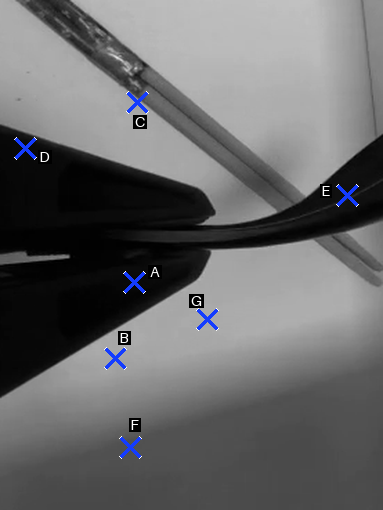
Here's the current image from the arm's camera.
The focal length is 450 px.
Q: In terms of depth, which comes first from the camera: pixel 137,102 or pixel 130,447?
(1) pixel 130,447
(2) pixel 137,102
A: (2)
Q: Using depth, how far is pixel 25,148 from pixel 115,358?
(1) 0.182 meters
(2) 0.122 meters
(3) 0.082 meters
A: (1)
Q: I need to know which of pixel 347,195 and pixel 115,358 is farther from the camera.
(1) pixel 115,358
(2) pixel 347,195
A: (1)
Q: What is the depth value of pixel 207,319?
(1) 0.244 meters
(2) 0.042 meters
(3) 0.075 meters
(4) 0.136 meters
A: (1)
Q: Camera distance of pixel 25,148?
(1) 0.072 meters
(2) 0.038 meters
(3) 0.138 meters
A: (1)
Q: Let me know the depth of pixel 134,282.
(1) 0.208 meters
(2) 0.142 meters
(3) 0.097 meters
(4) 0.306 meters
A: (3)
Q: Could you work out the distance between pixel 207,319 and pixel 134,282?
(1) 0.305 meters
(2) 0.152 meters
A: (2)
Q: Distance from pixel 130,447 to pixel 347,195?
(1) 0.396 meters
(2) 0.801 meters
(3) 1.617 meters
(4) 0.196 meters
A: (4)
